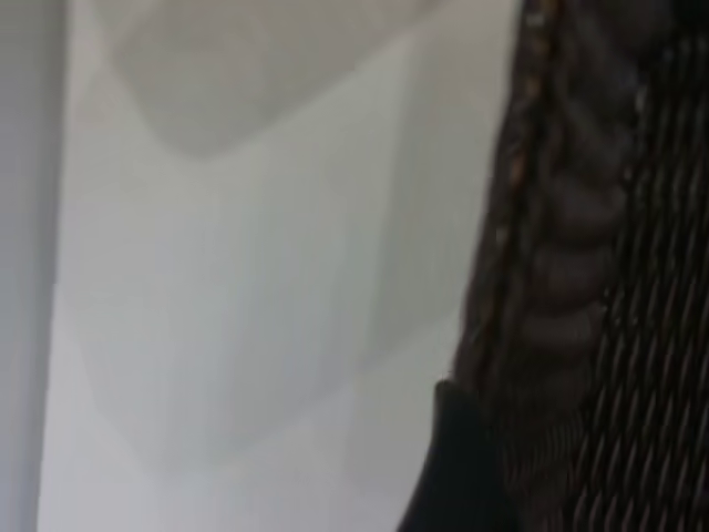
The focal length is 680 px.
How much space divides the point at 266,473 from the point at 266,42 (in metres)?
0.221

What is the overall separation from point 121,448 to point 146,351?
5.7 centimetres

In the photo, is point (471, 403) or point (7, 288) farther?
point (7, 288)

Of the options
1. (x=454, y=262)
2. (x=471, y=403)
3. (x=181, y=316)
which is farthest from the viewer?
(x=181, y=316)

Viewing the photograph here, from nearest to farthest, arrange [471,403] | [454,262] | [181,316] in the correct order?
[471,403] < [454,262] < [181,316]

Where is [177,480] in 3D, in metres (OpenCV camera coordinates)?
(-0.099, 0.111, 0.368)

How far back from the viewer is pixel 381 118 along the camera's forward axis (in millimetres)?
325

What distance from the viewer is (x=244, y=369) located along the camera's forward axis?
13.87 inches

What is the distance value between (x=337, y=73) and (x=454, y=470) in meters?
0.273

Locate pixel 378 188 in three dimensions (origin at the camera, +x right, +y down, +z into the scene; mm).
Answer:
(8, -41, 325)

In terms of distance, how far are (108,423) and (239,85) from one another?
0.666ft

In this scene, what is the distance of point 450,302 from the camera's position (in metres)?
0.309

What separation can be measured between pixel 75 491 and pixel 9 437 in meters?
0.054

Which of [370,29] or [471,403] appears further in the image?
[370,29]

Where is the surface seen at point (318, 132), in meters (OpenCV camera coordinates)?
(-0.022, -0.071, 0.339)

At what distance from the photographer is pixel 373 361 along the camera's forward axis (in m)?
0.323

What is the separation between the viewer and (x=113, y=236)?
39.0 cm

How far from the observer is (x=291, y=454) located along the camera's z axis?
0.339 m

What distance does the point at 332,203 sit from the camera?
334 mm

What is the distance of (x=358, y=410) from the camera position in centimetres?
32.6

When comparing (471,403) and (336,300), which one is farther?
(336,300)

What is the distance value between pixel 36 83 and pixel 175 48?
10.3 cm

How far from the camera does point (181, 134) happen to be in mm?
372
